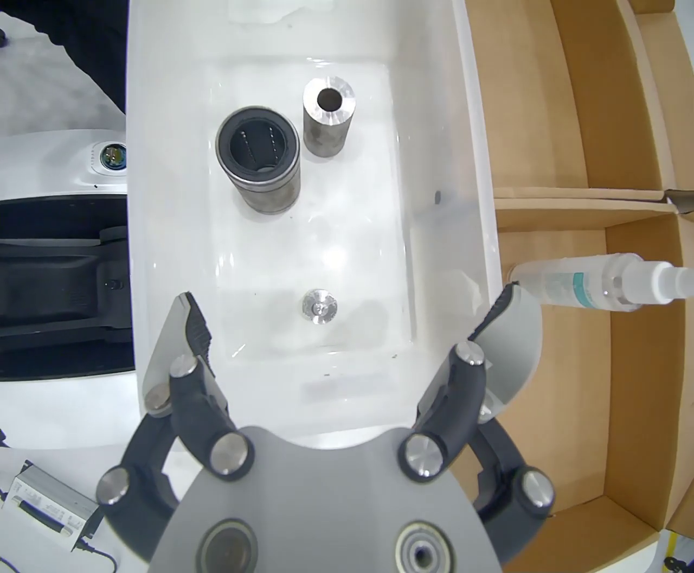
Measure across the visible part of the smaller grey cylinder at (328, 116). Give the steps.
True size ≈ 3.5 cm
Endpoints: (303, 116), (352, 116)
Apparent size = 352 - 303 = 49 px
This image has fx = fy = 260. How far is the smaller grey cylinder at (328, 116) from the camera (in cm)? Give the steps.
Distance from the camera = focal length * true size / apparent size = 260 * 3.5 / 49 = 18.6 cm
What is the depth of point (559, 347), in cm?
25.2
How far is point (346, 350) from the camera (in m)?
0.232
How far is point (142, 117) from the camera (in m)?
0.134
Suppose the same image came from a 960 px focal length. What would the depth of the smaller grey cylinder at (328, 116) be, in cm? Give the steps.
Distance from the camera = focal length * true size / apparent size = 960 * 3.5 / 49 = 68.6 cm
